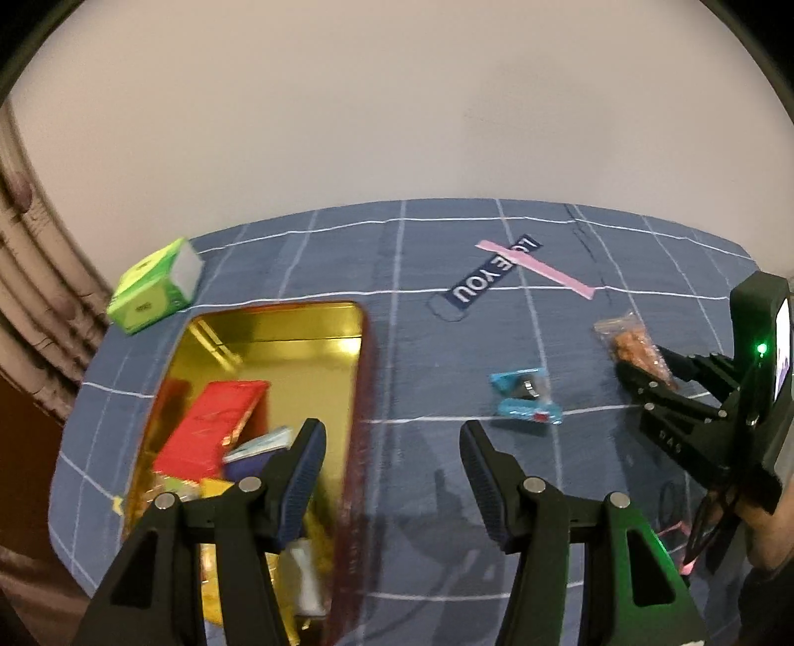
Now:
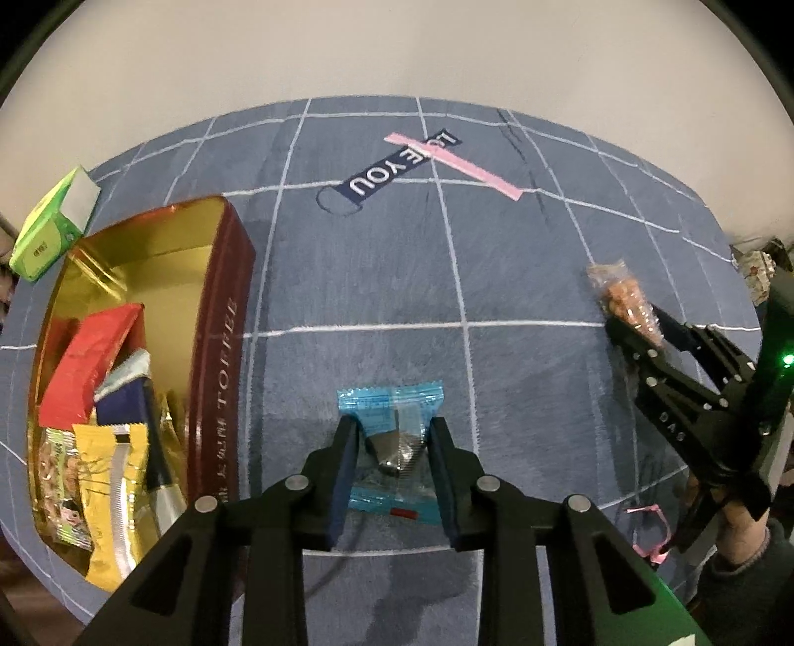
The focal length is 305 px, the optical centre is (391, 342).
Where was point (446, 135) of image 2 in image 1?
[527, 240]
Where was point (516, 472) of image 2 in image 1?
hidden
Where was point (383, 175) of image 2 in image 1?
[481, 283]
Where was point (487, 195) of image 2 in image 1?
[566, 297]
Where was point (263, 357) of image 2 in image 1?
[392, 440]
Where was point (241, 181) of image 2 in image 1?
[356, 281]
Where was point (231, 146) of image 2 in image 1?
[338, 244]
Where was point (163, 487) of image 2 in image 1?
[300, 540]
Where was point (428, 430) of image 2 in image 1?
hidden
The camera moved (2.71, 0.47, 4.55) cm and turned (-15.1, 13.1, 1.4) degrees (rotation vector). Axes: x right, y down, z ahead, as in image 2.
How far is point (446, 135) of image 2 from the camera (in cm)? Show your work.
Same point in image 1: (527, 240)
Lens distortion: too large to triangulate
Estimated depth ≈ 24.4 cm
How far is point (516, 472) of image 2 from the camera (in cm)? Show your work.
Same point in image 1: hidden, so can't triangulate
Estimated depth ≈ 14.8 cm
